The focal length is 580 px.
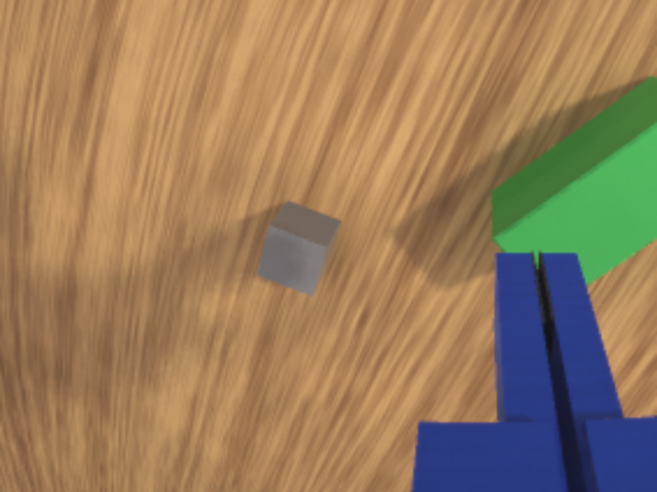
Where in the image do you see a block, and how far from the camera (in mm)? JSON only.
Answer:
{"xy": [614, 182], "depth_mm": 155}

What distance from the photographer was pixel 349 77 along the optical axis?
0.669 feet

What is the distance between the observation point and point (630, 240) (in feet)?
0.530

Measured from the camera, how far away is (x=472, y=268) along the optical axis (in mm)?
226

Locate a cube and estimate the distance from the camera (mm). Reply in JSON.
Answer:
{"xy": [298, 247], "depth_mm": 214}

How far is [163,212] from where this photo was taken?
0.252 meters

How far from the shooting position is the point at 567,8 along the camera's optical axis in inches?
6.76

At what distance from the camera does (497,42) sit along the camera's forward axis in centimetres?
18.4

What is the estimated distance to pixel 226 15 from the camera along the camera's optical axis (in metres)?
0.205

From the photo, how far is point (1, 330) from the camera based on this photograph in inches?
12.99

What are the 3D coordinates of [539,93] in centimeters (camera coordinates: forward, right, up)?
(18.8, 7.3, 5.3)
